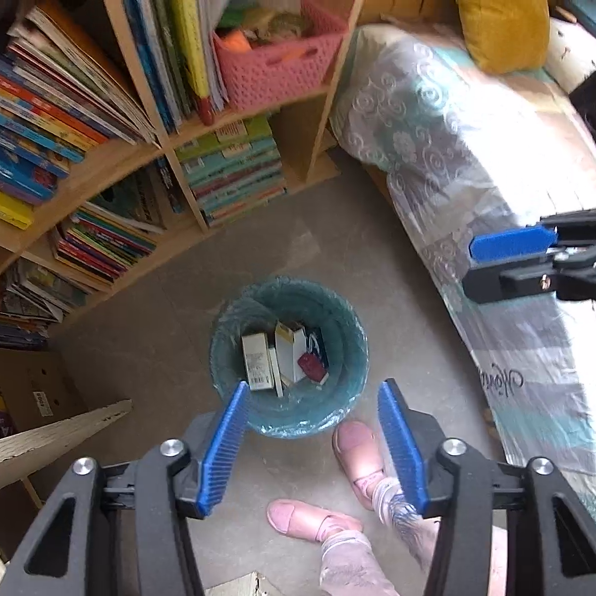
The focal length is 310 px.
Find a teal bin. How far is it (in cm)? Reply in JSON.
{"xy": [356, 328], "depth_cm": 47.6}
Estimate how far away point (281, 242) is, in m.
0.748
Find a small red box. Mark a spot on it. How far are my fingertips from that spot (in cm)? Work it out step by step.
Where the fingertips would meet: pixel (313, 397), depth ≈ 13.1 cm
Small red box: pixel (311, 364), depth ≈ 60.3 cm
Forward = object depth - fingertip depth = 60.3 - 13.1 = 47.2 cm
Right of the fingertips ≈ -0.5 cm
Down from the fingertips ≈ 5.7 cm
Distance = sqrt(forward^2 + right^2 + down^2) = sqrt(47.2^2 + (-0.5)^2 + 5.7^2) = 47.5 cm
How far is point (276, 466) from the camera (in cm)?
68.3
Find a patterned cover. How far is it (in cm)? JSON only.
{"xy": [488, 212], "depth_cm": 41.6}
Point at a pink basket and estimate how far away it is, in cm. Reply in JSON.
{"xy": [272, 60], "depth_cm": 29.6}
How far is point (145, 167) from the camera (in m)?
0.653
